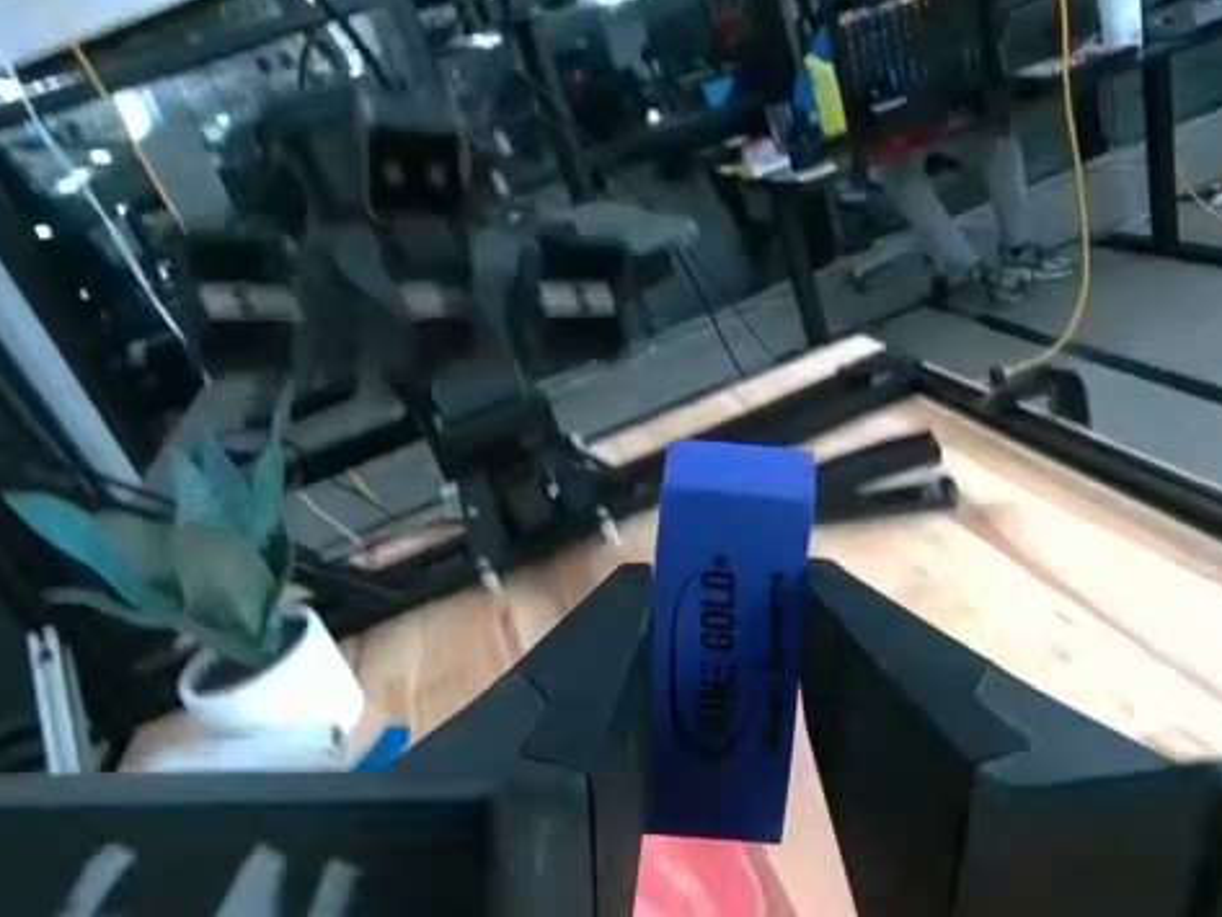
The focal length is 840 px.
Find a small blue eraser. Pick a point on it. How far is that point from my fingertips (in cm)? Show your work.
Where the fingertips would meet: at (736, 592), depth ~ 10.9 cm
Small blue eraser: at (737, 489), depth ~ 9.7 cm
Forward = object depth - fingertip depth = 9.7 - 10.9 = -1.2 cm
Right of the fingertips ~ -0.1 cm
Down from the fingertips ~ -1.4 cm
Distance = sqrt(forward**2 + right**2 + down**2) = sqrt((-1.2)**2 + (-0.1)**2 + (-1.4)**2) = 1.8 cm
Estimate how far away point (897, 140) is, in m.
2.196
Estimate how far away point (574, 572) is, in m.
0.657
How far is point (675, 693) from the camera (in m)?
0.098
